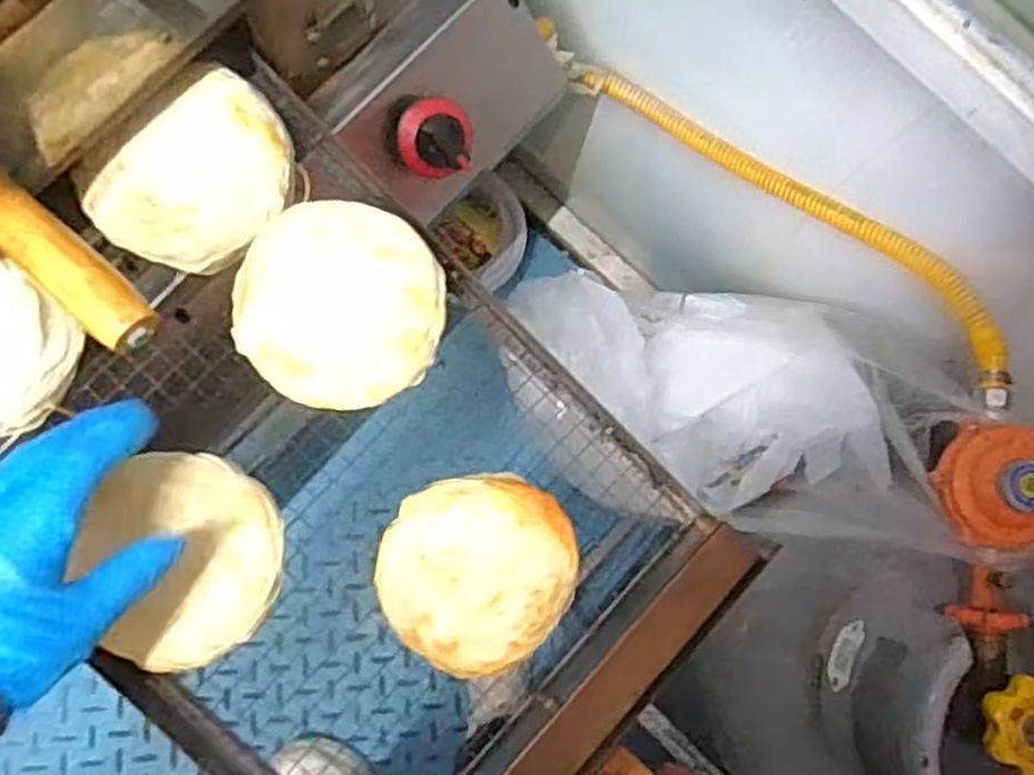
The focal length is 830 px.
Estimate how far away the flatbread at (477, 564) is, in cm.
45.9
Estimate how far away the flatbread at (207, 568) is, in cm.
43.4
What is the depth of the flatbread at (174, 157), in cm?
46.5
